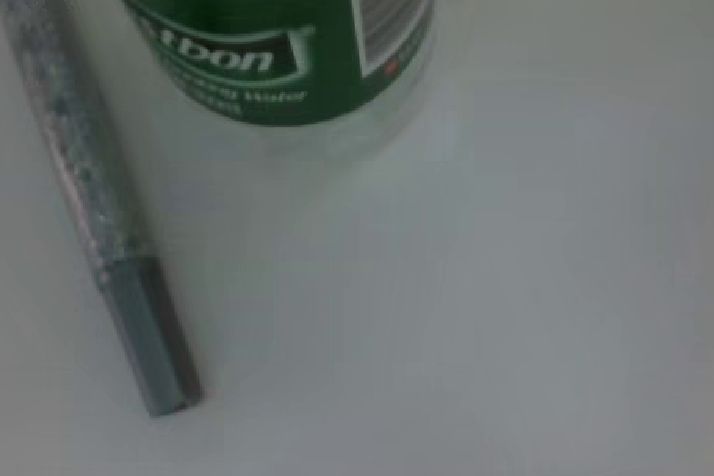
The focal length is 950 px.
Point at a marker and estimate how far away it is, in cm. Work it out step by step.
Position in the image: (69, 108)
Endpoints: (64, 192), (126, 169)
Size in the image = √((126 - 64)² + (192 - 169)²) = 66 px
Real size ≈ 1.3 cm
Depth = focal length × real size / size in the image = 950 × 1.3 / 66 = 18.7 cm
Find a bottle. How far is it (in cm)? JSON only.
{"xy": [302, 47], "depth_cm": 14.9}
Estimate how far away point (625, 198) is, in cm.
20.3
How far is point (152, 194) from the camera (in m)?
0.21
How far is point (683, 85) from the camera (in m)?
0.21
